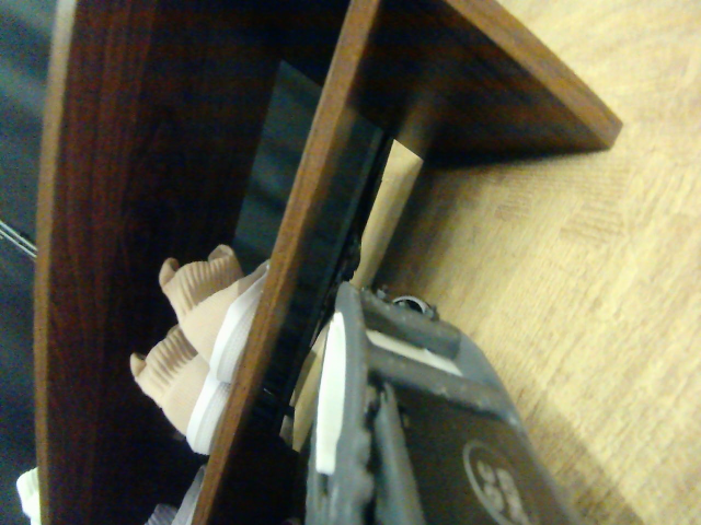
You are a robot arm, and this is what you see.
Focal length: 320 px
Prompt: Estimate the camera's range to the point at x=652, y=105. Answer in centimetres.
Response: 13.0

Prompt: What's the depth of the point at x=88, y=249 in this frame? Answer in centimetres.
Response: 18.8

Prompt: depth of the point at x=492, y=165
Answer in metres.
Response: 0.234

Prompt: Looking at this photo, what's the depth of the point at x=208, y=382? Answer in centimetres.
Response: 18.8

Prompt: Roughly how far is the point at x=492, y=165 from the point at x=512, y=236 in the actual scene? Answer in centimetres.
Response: 7.6

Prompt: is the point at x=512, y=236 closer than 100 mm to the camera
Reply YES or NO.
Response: NO.

